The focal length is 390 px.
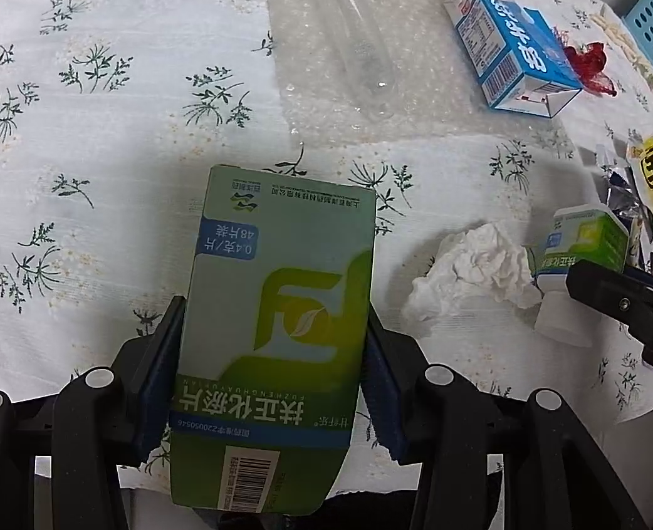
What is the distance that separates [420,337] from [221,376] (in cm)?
11.8

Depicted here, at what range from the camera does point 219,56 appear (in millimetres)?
191

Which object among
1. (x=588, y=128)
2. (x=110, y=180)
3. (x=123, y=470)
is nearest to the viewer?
(x=123, y=470)

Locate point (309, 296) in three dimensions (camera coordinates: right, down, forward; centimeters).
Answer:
(-0.4, 0.8, 9.9)

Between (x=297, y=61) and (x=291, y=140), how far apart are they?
56mm

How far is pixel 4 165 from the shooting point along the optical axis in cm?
14.6

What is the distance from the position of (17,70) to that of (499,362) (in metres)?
0.331

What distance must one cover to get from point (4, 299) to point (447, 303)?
0.214 meters

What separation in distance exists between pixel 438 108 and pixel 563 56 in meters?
0.112

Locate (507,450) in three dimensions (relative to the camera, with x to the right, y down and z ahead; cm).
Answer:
(4.2, 4.3, 7.4)

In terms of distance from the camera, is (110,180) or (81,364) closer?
(81,364)

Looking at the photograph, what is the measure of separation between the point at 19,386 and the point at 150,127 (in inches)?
5.76

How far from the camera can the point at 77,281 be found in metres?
0.148

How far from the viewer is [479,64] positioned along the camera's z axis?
0.224 m

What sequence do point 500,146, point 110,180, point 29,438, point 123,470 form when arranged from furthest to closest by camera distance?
point 500,146 → point 110,180 → point 123,470 → point 29,438

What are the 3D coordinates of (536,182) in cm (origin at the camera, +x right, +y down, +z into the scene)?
(14.5, -5.0, 23.0)

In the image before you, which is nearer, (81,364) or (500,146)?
(81,364)

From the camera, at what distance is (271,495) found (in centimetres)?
10.1

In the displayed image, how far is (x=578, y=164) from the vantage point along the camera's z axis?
24.9 centimetres

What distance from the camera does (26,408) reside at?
0.064 meters

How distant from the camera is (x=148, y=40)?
0.182m

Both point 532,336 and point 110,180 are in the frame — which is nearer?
point 110,180

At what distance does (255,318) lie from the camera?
0.096 metres
